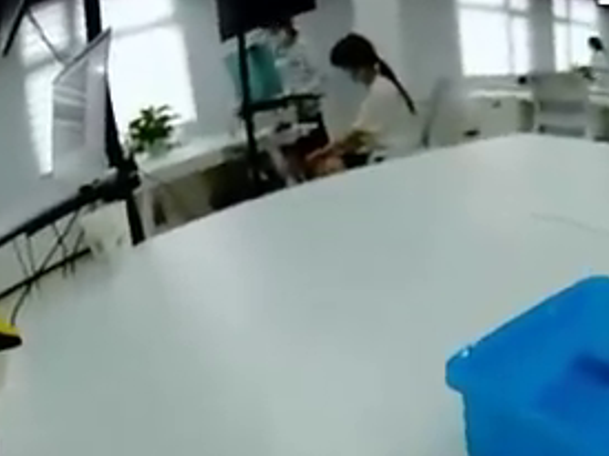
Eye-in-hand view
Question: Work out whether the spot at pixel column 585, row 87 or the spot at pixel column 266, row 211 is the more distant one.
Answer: spot at pixel column 585, row 87

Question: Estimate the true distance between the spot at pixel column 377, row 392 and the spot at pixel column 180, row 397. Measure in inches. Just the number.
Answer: 5.2

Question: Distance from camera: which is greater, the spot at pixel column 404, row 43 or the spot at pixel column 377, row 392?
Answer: spot at pixel column 404, row 43

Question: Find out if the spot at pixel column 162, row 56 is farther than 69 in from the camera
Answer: Yes

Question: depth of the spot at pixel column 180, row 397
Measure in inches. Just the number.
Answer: 11.3

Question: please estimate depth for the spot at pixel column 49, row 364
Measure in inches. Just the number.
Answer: 15.4

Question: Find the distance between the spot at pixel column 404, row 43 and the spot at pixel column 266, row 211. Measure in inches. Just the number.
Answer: 149.3

